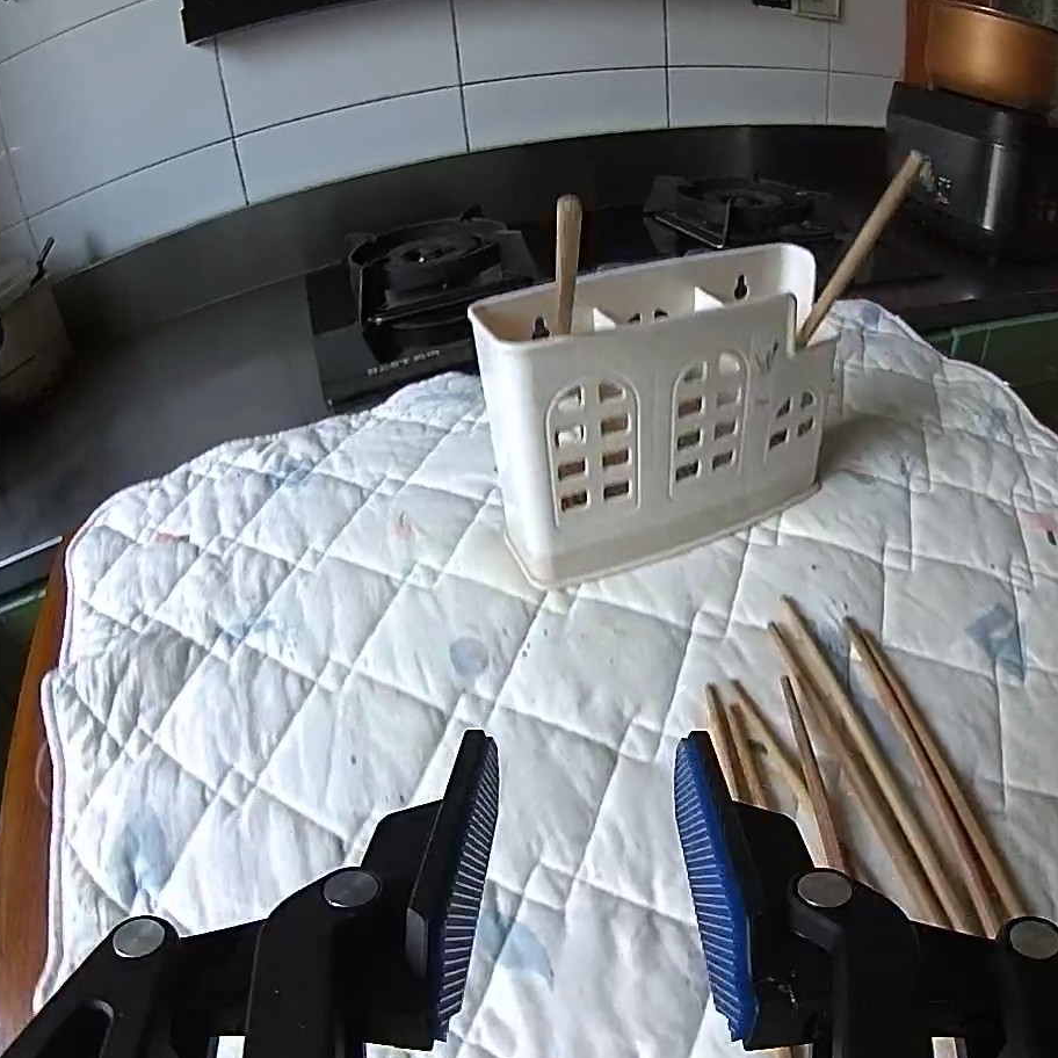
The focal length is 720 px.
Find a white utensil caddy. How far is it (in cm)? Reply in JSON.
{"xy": [664, 426], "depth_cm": 34.0}
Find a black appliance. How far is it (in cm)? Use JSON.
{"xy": [1005, 185], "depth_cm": 74.5}
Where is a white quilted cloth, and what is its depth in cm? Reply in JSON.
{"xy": [296, 614], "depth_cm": 38.1}
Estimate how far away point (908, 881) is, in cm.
24.6
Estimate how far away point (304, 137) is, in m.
0.806
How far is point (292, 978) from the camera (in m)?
0.062
